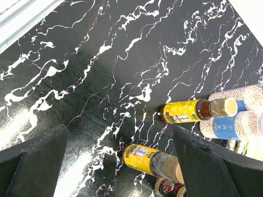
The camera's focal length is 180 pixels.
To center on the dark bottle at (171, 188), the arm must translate right.
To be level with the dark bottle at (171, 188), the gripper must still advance 1.6 centimeters.
